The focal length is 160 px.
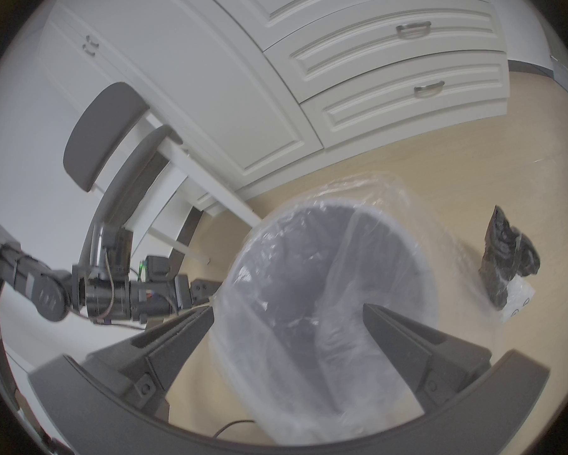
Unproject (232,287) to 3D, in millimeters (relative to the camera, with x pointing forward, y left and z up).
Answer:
(195, 65, -76)

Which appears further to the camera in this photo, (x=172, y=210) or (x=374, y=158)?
(x=172, y=210)

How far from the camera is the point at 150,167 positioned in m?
0.20

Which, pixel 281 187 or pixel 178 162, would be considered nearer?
pixel 178 162

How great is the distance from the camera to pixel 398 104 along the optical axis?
1.166ft

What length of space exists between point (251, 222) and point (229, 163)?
411mm

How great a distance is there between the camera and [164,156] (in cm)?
21.3

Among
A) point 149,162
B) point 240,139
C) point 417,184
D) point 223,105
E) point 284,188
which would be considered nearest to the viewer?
point 149,162

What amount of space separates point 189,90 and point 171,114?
0.12m

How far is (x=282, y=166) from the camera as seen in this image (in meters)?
0.63

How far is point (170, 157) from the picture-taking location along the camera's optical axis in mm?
217

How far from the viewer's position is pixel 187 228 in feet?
3.43

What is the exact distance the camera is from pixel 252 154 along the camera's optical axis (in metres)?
0.59

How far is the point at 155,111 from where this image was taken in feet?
1.40

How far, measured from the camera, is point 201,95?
15.77 inches

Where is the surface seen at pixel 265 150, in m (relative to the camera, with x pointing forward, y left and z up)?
(0.573, 0.068, 0.287)

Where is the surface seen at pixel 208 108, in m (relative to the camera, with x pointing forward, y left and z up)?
(0.441, 0.255, 0.397)

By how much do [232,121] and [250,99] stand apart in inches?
4.14

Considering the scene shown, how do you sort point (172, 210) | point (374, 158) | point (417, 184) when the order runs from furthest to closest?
point (172, 210) > point (374, 158) > point (417, 184)

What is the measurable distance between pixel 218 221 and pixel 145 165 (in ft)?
2.48

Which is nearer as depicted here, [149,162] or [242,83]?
[149,162]

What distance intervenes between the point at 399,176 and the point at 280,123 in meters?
0.41

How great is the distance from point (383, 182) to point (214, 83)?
23.23 inches
